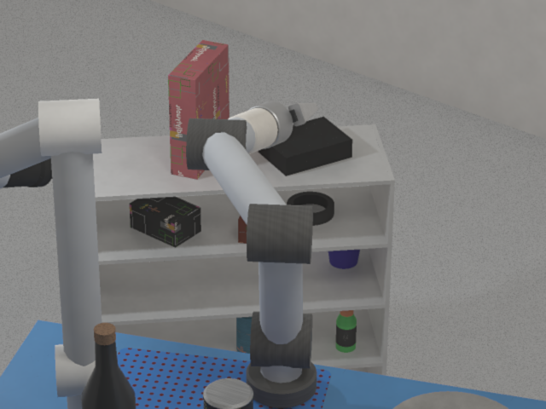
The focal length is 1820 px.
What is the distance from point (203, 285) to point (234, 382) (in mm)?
1229

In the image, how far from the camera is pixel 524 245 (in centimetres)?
494.4

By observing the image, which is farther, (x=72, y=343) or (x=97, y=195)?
(x=97, y=195)

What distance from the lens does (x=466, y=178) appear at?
5.254 metres

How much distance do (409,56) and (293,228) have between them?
3.114 meters

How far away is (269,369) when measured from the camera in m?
2.823

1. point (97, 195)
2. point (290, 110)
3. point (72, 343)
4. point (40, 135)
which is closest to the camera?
point (40, 135)

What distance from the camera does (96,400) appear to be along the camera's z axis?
8.254ft

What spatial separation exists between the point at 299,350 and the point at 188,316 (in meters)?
1.065

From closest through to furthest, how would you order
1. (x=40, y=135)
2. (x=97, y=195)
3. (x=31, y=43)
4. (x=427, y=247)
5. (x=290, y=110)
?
(x=40, y=135) → (x=290, y=110) → (x=97, y=195) → (x=427, y=247) → (x=31, y=43)

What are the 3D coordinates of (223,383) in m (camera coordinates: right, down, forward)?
(-0.074, 0.267, 2.700)

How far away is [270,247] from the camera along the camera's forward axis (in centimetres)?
261.7

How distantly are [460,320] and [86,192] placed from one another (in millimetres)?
2286

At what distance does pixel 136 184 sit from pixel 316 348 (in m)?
0.599

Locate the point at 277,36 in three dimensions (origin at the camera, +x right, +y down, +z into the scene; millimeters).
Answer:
(15, -555, 5982)

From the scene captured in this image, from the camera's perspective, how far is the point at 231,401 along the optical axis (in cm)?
266.3

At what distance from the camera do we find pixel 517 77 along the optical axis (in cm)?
543.0

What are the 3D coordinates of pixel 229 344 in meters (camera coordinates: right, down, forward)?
(-0.097, 0.309, 4.002)

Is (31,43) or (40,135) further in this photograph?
(31,43)

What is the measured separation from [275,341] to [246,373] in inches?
4.05

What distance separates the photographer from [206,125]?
294.6 centimetres

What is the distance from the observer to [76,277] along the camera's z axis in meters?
2.546
